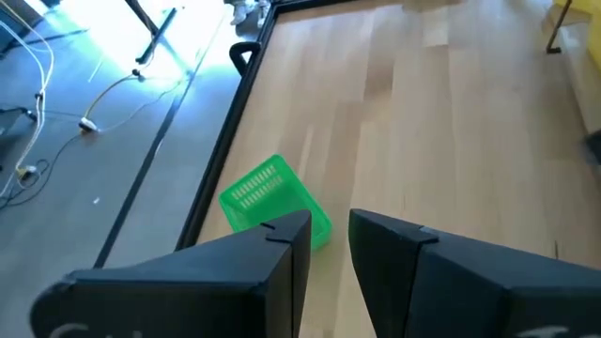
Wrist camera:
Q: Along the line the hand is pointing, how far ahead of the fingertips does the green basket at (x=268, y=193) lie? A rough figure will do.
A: Estimated 0.34 meters.
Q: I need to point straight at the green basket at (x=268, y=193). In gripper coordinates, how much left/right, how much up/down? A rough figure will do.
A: The gripper should go 0.07 meters left and 0.14 meters down.
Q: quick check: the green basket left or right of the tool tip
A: Confirmed: left.
